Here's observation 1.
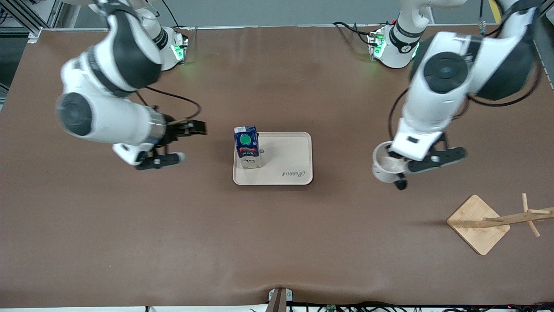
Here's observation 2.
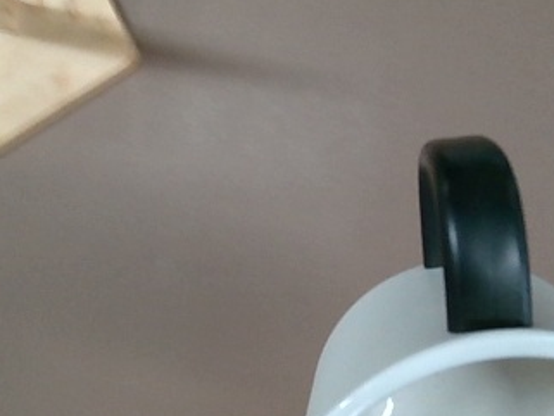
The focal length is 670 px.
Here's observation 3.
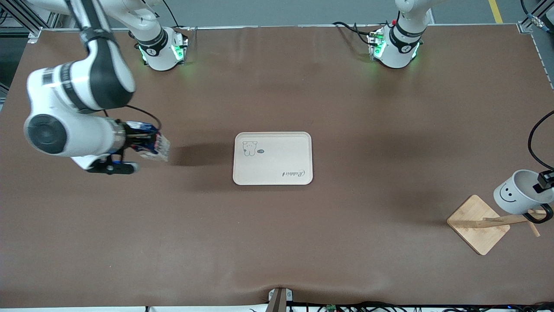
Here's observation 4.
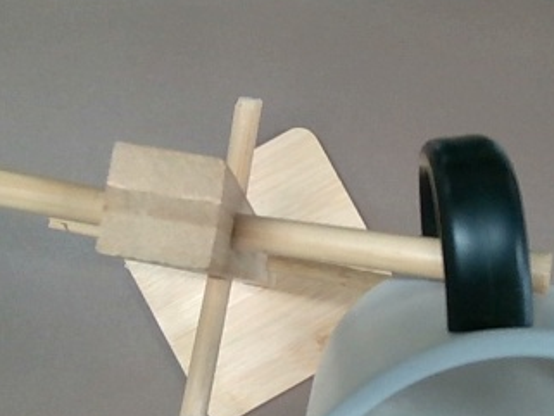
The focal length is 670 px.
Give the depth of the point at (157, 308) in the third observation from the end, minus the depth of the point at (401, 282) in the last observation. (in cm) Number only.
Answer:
34.4
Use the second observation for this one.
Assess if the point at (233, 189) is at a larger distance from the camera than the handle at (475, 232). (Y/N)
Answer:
Y
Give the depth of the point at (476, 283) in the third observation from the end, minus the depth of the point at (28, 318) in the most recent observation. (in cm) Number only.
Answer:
-37.7
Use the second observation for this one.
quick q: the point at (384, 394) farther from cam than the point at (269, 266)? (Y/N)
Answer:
N
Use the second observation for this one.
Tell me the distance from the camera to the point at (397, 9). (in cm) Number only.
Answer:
46.8
